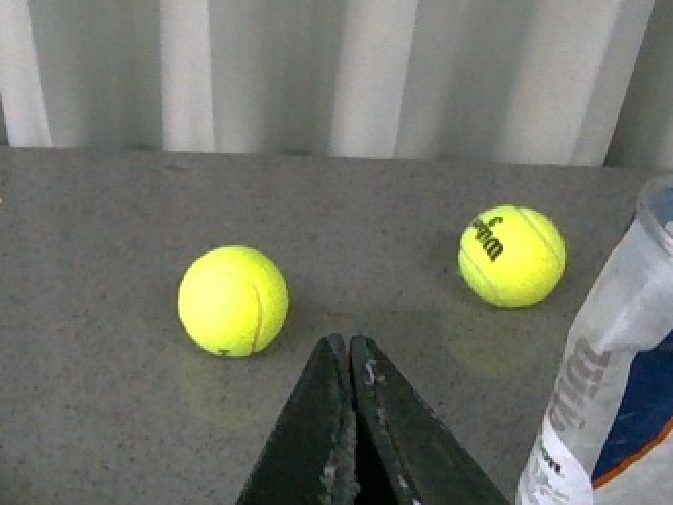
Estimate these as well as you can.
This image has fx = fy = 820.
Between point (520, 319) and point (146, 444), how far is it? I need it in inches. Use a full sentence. The direct distance between point (146, 444) and point (520, 319) works out to 10.5 in.
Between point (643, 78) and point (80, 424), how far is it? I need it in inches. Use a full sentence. The direct distance between point (80, 424) and point (643, 78) works out to 21.6 in.
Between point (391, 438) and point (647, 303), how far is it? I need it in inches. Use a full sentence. The direct distance between point (647, 303) and point (391, 438) works out to 9.5 in.
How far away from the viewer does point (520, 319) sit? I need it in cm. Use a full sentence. From where the picture was taken, point (520, 319) is about 57.2 cm away.
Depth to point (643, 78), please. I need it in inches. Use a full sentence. Seen from the camera, point (643, 78) lies at a depth of 28.5 in.
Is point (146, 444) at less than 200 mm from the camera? no
